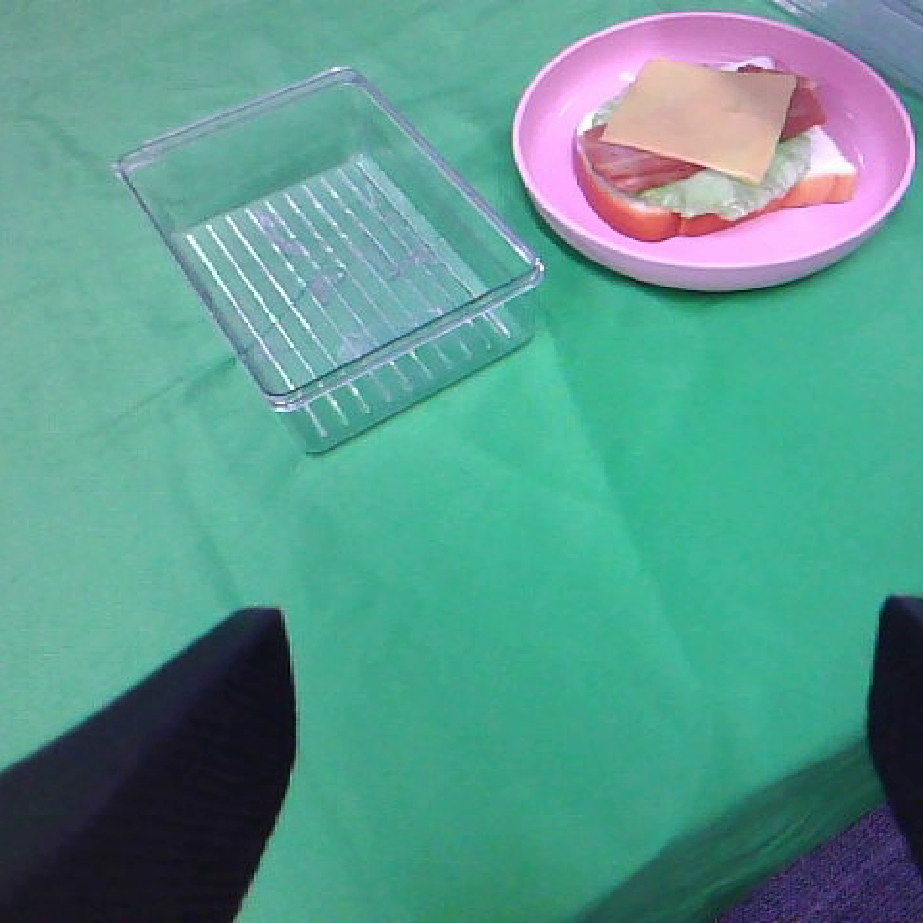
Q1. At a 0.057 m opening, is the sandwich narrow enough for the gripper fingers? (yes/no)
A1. no

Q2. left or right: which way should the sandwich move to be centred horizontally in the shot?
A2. left

